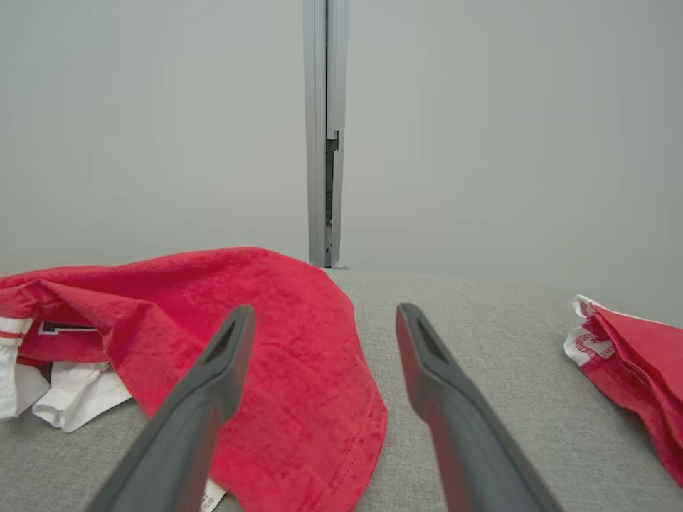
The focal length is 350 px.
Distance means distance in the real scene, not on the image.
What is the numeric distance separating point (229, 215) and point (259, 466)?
58.3 centimetres

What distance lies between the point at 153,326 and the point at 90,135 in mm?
612

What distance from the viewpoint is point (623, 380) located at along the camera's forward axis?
256 mm

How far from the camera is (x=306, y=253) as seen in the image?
0.73 m

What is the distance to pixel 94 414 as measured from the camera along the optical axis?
0.699ft

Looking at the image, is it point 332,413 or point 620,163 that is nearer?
point 332,413

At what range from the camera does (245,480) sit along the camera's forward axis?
0.18 meters

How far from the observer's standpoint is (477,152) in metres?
0.64

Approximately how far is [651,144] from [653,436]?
1.943ft

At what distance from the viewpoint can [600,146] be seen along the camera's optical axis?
615 millimetres

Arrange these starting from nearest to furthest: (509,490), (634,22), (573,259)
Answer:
(509,490), (634,22), (573,259)

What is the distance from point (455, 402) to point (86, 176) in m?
0.83

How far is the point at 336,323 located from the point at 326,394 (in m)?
0.05

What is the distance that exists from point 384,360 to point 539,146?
53.4 centimetres

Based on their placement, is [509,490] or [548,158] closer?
[509,490]

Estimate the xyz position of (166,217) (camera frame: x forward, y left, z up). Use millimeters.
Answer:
(709, 363, 81)

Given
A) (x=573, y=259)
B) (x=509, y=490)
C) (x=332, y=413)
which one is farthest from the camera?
(x=573, y=259)

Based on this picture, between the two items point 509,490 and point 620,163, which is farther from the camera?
point 620,163

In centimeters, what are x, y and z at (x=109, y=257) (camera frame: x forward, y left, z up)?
(74.6, 51.5, -0.4)

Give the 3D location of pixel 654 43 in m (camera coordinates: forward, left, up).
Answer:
(0.546, -0.484, 0.329)

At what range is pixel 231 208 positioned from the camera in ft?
2.29

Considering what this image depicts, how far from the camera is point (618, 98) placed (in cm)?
58.2

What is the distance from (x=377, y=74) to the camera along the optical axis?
0.59m
